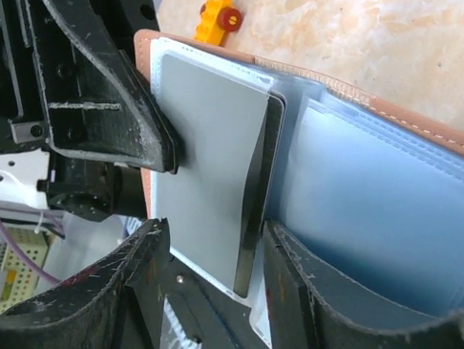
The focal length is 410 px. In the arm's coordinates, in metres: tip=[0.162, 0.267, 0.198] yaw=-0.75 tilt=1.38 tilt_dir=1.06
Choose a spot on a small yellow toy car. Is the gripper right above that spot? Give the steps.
Small yellow toy car: pixel (221, 16)
Going straight down, the gripper lands at: (224, 229)
Offset right in the picture ≈ -0.176 m
Offset up in the picture ≈ 0.311 m
Picture right, in the arm's axes = (cos(yaw), sin(yaw)) = (cos(-0.75), sin(-0.75)) = (0.732, -0.682)
Picture up, in the arm's axes = (-sin(yaw), cos(yaw)) = (0.682, 0.732)
Move = offset right × picture right + offset up × picture up = -0.176 × (0.732, -0.682) + 0.311 × (0.682, 0.732) = (0.083, 0.348) m
Target = tip + move = (0.162, 0.267) + (0.083, 0.348) = (0.245, 0.615) m
Length of the move = √(0.083² + 0.348²) = 0.358 m
Lined up (within 0.02 m)? 0.358 ≥ 0.02, so no
